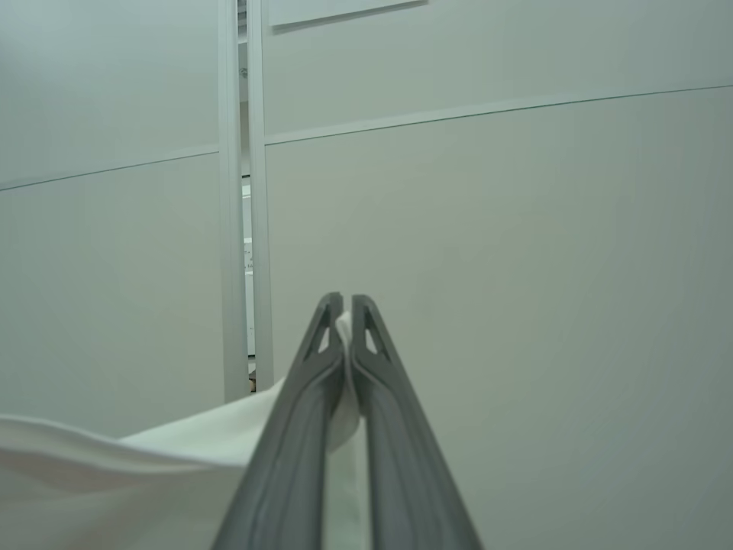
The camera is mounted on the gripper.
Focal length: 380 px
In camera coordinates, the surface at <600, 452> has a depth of fifty-four centimetres.
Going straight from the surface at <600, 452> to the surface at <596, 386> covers nine centimetres.
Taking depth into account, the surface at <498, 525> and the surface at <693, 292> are forty-four centimetres apart.
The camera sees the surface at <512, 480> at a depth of fifty-four centimetres.
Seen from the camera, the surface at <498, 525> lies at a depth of fifty-three centimetres.
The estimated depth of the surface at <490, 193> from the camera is sixty centimetres.
